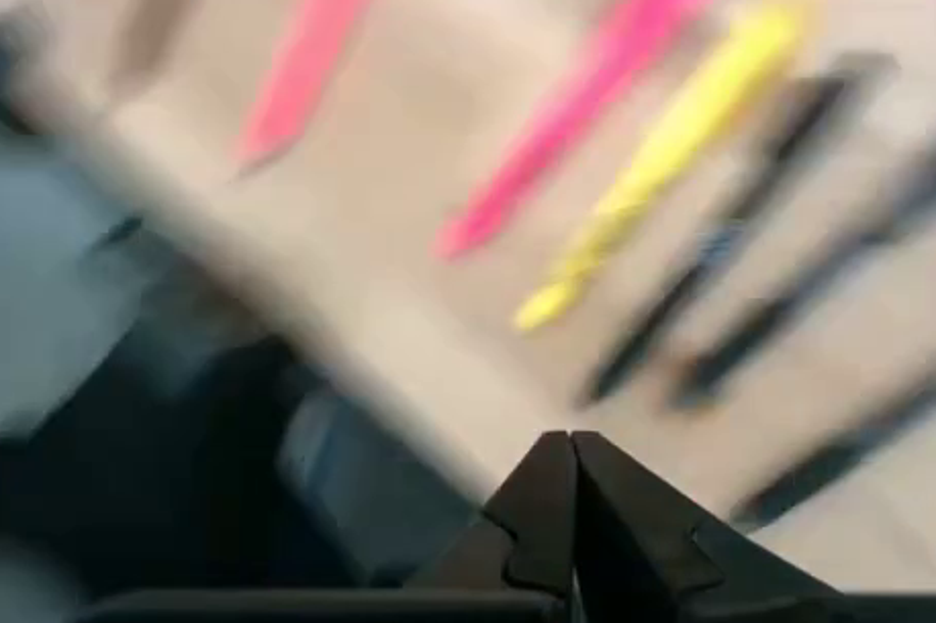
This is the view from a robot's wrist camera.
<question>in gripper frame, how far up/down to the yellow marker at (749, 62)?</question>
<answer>6.6 centimetres up.</answer>
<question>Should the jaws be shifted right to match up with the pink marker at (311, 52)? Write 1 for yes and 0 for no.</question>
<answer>0</answer>
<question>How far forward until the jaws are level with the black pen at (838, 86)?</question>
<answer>12.7 centimetres.</answer>
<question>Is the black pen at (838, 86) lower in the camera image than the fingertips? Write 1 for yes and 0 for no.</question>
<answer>0.</answer>
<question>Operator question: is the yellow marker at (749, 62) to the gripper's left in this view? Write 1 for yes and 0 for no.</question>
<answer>0</answer>
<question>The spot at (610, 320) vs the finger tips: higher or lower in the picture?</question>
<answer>Higher.</answer>
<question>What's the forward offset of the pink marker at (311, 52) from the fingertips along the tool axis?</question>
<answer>19.0 centimetres.</answer>
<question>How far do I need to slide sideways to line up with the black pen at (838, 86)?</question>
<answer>9.5 centimetres right.</answer>
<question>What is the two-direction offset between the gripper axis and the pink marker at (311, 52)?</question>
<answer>8.7 centimetres left, 7.2 centimetres up.</answer>
